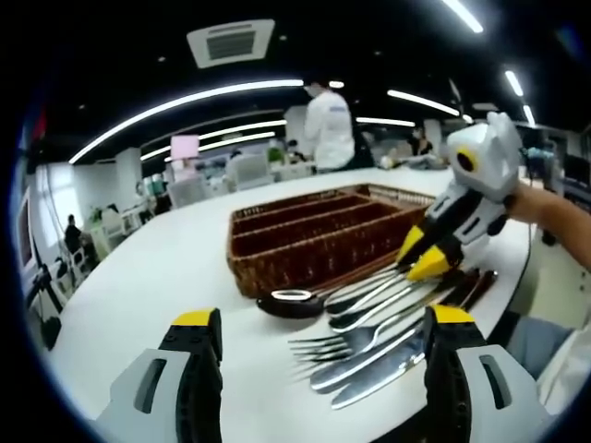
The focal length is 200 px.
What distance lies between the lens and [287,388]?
100 millimetres

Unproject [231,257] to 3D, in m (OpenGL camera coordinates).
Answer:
(-0.089, -0.032, -0.196)

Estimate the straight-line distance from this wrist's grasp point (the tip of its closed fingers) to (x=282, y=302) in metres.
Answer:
0.05

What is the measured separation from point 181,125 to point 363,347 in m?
4.45

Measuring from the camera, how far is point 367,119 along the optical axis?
3.40 meters

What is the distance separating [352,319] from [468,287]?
0.436 ft

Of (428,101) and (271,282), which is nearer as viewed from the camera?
(271,282)

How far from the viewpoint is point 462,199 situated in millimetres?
173

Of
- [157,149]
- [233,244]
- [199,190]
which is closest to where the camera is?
[233,244]

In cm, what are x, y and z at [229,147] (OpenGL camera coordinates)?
(-169.4, 160.9, -342.2)

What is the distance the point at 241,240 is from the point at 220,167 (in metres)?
3.54

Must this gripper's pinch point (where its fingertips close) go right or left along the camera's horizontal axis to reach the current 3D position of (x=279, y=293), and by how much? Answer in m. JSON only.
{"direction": "left", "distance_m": 0.032}

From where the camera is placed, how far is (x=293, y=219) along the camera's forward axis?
1.212 ft

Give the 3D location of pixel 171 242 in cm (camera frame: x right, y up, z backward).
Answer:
(-37.7, -3.9, -41.5)

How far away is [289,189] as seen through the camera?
0.83 m

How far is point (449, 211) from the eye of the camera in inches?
7.10

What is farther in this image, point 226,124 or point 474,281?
point 226,124

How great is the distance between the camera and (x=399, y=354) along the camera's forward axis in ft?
0.37

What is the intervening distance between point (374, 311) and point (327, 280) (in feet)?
0.25

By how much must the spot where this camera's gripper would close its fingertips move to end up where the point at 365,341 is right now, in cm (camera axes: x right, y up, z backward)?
(4.3, -4.0, -0.9)

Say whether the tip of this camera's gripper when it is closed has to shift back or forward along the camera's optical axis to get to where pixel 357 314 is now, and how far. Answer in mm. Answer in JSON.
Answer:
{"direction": "forward", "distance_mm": 38}

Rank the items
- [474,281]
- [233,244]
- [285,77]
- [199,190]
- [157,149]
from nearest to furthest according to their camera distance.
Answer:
1. [474,281]
2. [233,244]
3. [199,190]
4. [285,77]
5. [157,149]

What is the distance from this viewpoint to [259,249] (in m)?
0.29

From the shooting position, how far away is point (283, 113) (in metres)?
3.37

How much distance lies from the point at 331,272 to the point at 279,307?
0.09 m

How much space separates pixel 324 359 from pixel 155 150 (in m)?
4.65
